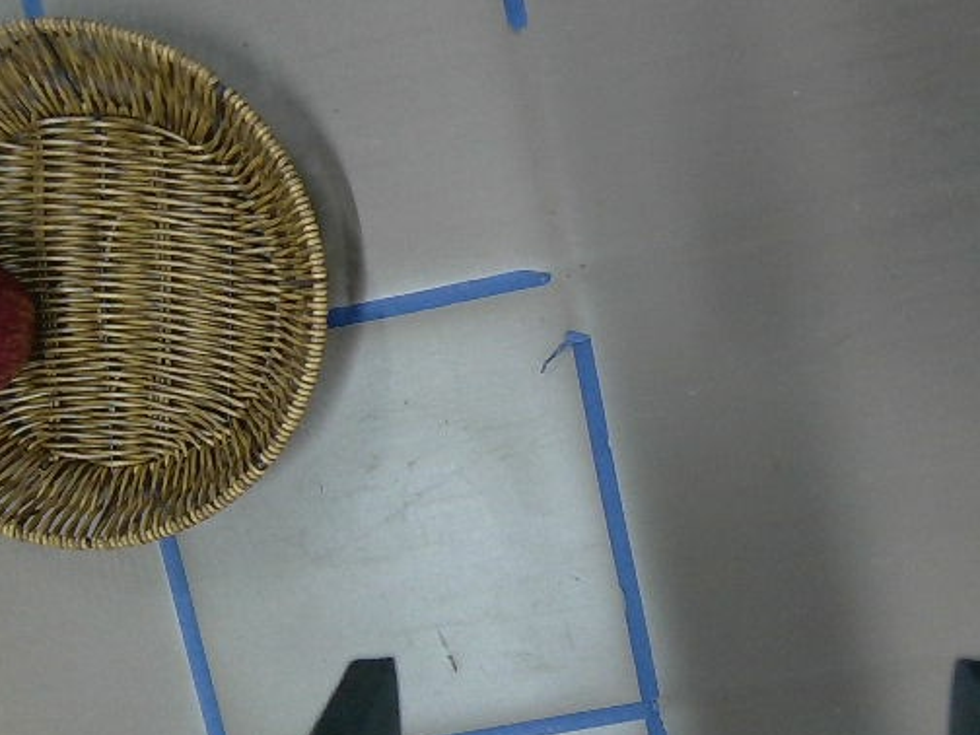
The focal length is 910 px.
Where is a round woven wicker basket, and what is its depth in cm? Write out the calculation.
Location: (119, 179)
Opposite edges: (139, 35), (139, 543)
Apparent size = 543 − 35 = 508 px
Actual size ≈ 24.1 cm
Depth = focal length × actual size ÷ apparent size = 910 × 24.1 ÷ 508 = 43.2 cm
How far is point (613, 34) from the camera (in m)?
0.438
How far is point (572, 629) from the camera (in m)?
0.483
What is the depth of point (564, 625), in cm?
48.3
